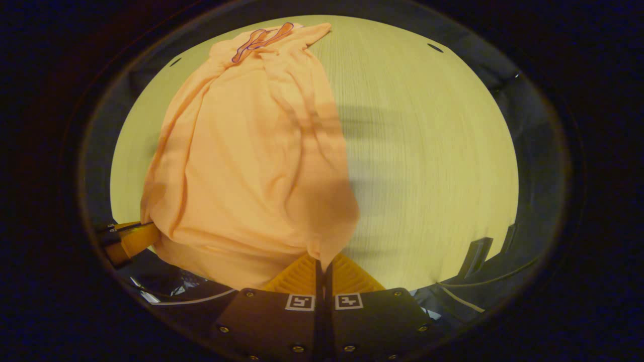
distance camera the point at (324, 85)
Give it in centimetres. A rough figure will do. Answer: It's roughly 15 centimetres from the lens.
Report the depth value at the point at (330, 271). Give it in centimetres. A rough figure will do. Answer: Roughly 10 centimetres from the viewpoint.
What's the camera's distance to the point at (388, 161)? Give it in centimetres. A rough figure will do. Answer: Its depth is about 15 centimetres.
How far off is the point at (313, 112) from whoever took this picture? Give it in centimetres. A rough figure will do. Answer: 15 centimetres from the camera.
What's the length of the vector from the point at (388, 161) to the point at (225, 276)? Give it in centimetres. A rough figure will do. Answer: The distance is about 24 centimetres.
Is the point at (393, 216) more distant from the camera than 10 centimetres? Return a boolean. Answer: True
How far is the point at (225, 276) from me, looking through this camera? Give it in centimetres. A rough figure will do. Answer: It's about 13 centimetres away.
